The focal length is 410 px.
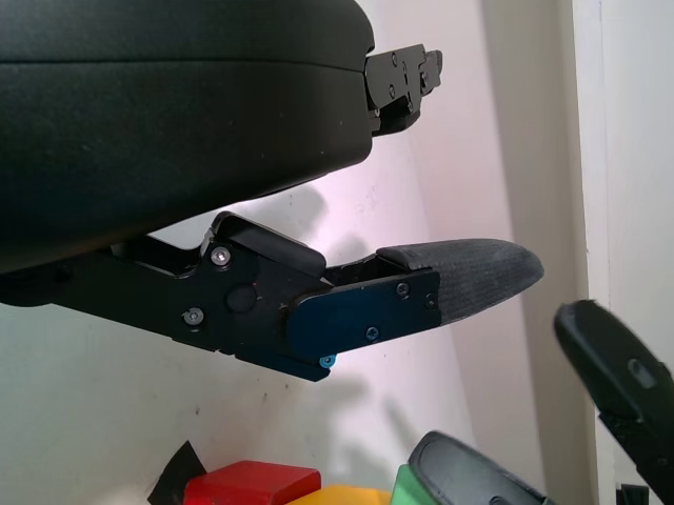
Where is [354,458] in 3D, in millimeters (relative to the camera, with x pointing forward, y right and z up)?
(343, 15, -175)

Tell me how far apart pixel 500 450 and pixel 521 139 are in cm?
52.6

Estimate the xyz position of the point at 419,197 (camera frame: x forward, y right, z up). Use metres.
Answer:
(0.562, 0.114, 0.070)

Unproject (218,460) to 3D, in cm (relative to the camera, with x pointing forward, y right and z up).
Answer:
(21.0, -6.0, -10.9)

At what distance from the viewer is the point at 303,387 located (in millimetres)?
286

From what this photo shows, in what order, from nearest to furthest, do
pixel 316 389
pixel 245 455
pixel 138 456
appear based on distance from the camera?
pixel 138 456 < pixel 245 455 < pixel 316 389

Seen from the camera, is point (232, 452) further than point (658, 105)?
No

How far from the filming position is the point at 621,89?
0.432 m

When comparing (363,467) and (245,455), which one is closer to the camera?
(245,455)

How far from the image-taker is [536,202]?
51.4 centimetres

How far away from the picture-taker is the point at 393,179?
48.6 cm

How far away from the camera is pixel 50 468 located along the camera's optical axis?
0.144m

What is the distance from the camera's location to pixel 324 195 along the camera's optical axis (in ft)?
1.128

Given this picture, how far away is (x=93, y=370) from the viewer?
0.160 metres

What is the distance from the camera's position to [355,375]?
1.162 feet

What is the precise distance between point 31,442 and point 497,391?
649mm

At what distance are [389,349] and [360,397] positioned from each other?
7.7 cm

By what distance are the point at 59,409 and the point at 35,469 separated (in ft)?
0.063

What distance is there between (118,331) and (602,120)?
47.8cm

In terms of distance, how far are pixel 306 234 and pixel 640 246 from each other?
1.388 feet

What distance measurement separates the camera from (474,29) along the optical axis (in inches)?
18.15

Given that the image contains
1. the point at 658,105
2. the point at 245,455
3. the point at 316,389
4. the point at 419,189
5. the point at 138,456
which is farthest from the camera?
the point at 419,189

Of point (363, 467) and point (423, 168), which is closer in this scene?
point (363, 467)
